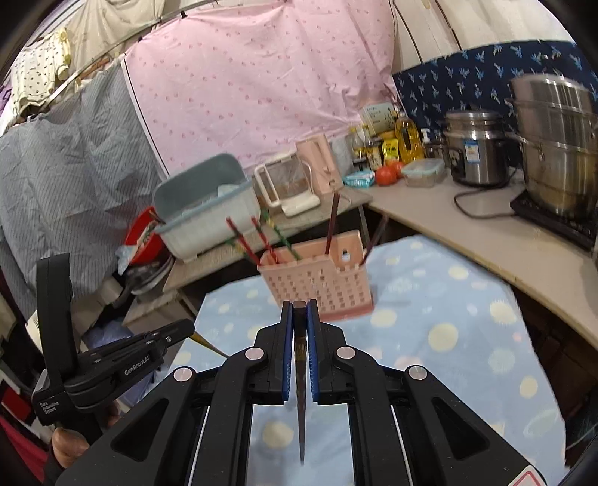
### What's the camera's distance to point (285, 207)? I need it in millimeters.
approx. 863 mm

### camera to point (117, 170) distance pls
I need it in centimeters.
approx. 76.8 cm

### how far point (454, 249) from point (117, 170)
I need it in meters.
approx. 1.296 m

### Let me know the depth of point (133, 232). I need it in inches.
approx. 36.4 in

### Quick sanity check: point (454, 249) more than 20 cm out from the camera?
yes

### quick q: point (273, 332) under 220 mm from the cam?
yes

